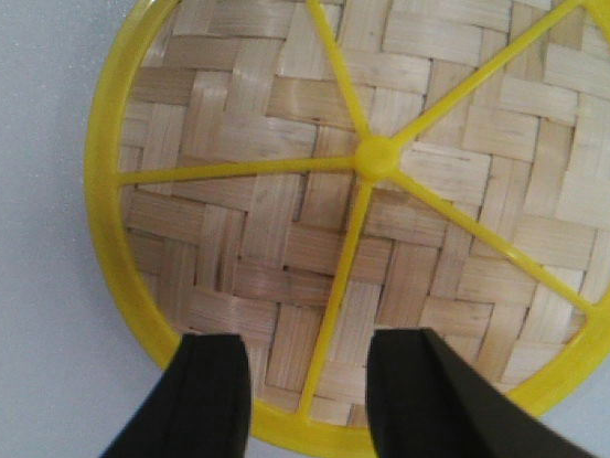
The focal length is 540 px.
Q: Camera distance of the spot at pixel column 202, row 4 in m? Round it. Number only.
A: 0.20
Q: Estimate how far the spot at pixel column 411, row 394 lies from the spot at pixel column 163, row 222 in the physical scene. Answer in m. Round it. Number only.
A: 0.13
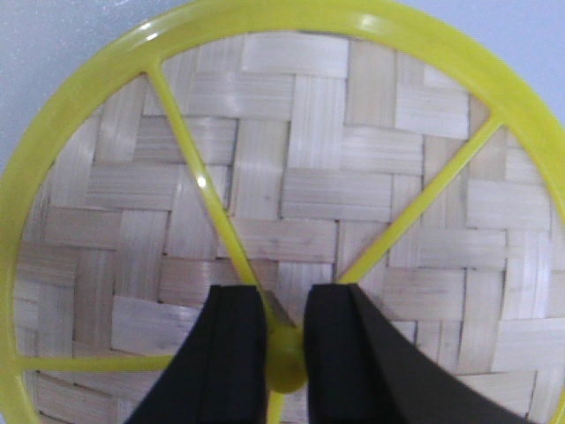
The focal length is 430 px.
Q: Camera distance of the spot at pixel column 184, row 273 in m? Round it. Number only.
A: 0.13
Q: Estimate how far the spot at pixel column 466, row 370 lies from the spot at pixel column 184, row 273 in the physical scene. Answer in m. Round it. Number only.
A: 0.09
